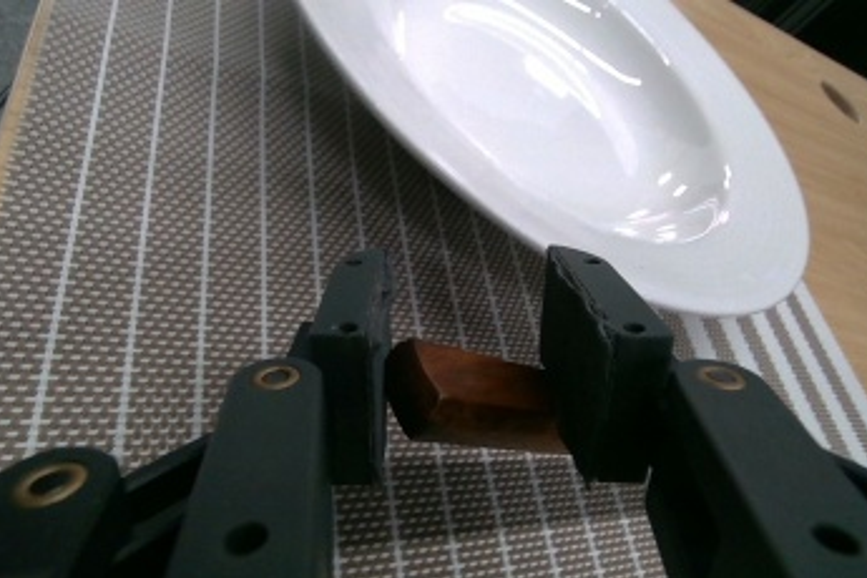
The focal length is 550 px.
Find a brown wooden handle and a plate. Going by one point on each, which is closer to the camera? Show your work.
Brown wooden handle: at (471, 393), depth ≈ 9.2 cm
Plate: at (554, 114), depth ≈ 21.2 cm
Depths: 9.2 < 21.2
Closer: brown wooden handle
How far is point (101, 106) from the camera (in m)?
0.126
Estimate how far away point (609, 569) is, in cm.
12.9
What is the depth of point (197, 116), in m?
0.139
